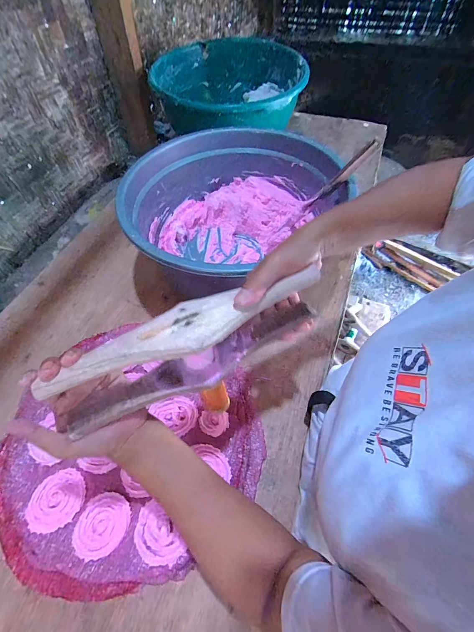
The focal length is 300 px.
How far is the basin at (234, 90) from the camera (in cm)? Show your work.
Endpoints: (148, 83), (310, 75)
Actual size ~ 46.8 cm
Size in pixels = sqrt((310 - 148)**2 + (83 - 75)**2) = 162 px
Depth = focal length * actual size / size in pixels = 300 * 46.8 / 162 = 86.7 cm
